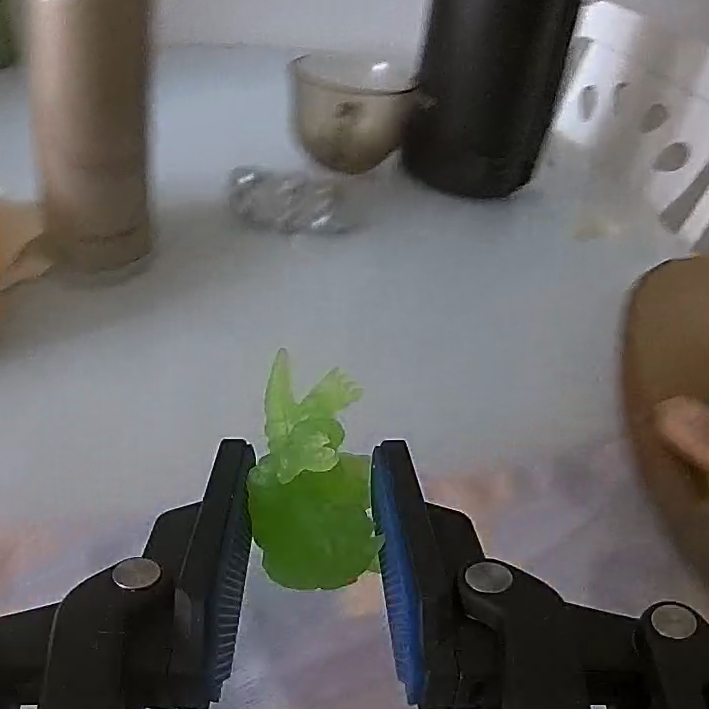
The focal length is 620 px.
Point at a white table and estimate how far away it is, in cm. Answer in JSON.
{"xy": [214, 282], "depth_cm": 36.4}
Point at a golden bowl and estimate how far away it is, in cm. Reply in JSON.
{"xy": [676, 333], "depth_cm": 29.8}
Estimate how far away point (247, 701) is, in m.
0.172
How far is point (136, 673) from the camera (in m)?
0.066
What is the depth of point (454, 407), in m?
0.303
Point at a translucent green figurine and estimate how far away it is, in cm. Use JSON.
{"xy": [313, 501], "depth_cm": 10.8}
